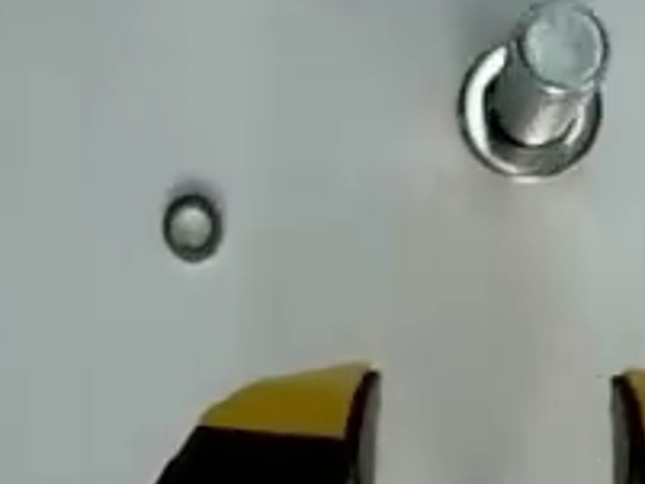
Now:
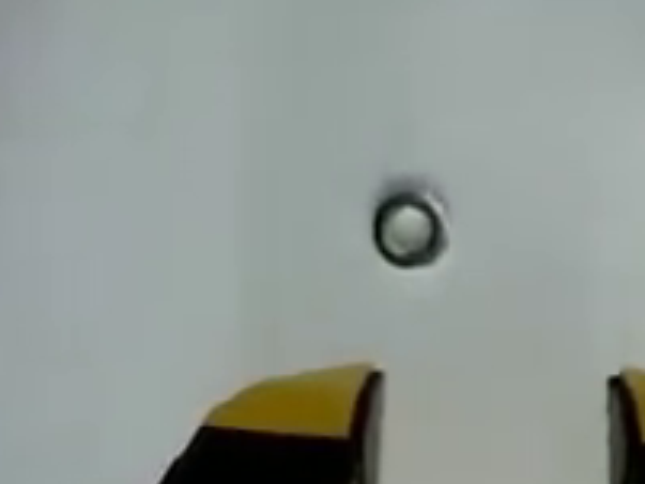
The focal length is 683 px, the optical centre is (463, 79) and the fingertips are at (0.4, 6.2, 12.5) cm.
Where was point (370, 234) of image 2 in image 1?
[161, 229]
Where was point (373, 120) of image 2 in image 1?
[167, 127]
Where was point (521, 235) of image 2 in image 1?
[289, 233]
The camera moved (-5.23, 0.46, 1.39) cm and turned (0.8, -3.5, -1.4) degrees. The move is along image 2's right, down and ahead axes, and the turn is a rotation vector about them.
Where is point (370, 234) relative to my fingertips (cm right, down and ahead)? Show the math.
Same point in image 1: (161, 229)
Lens distortion: too large to triangulate
Depth ≈ 16.7 cm
Right of the camera = (x - centre x) · depth / focal length = (370 - 463) · 16.7 / 683 = -2.3 cm
Down from the camera = (y - centre y) · depth / focal length = (234 - 79) · 16.7 / 683 = 3.8 cm
From the fingertips = (right, down, depth) - fingertips = (-2.3, 3.8, 16.7) - (0.4, 6.2, 12.5) = (-2.7, -2.4, 4.2) cm
Between the fingers? no
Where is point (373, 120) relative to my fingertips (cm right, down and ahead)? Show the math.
Same point in image 1: (167, 127)
Lens distortion: too large to triangulate
Depth ≈ 17.5 cm
Right of the camera = (x - centre x) · depth / focal length = (373 - 463) · 17.5 / 683 = -2.3 cm
Down from the camera = (y - centre y) · depth / focal length = (120 - 79) · 17.5 / 683 = 1.1 cm
From the fingertips = (right, down, depth) - fingertips = (-2.3, 1.1, 17.5) - (0.4, 6.2, 12.5) = (-2.7, -5.1, 5.0) cm
Between the fingers? no
